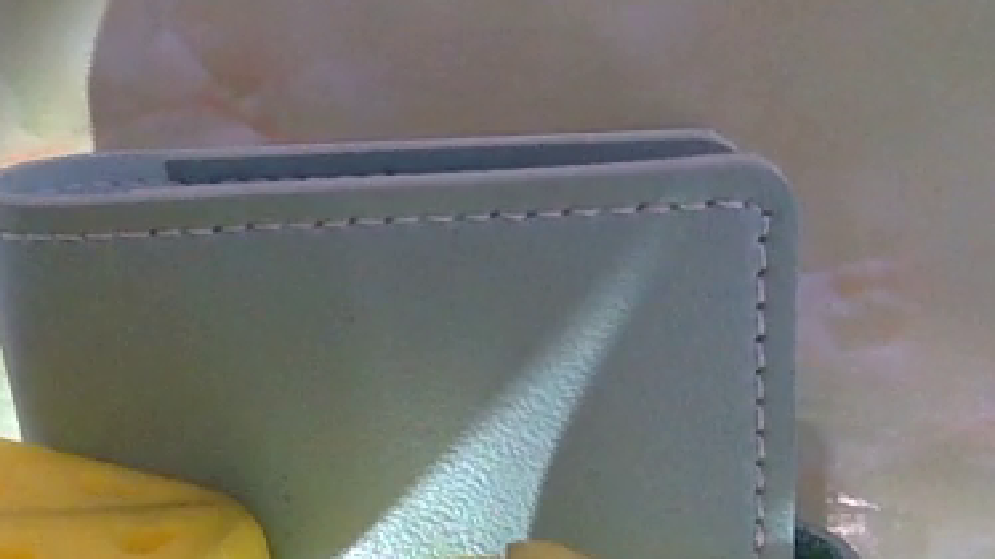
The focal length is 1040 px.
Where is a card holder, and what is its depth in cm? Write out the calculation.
Location: (434, 350)
Edge pixels: (20, 418), (791, 388)
Span in the image = √((791 - 20)² + (418 - 388)²) = 772 px
Real span ≈ 7.2 cm
Depth = focal length · real span / span in the image = 1040 · 7.2 / 772 = 9.7 cm
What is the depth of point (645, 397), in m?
0.09
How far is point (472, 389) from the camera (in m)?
0.09
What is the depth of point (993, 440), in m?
0.10
